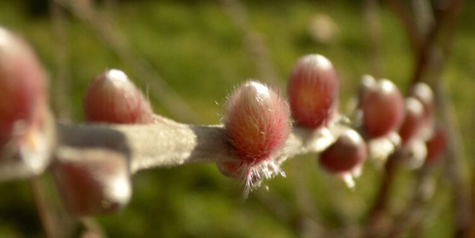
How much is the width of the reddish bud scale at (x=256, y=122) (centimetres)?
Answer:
0.9 centimeters.
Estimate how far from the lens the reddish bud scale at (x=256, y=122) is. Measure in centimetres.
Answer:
12.6 centimeters.
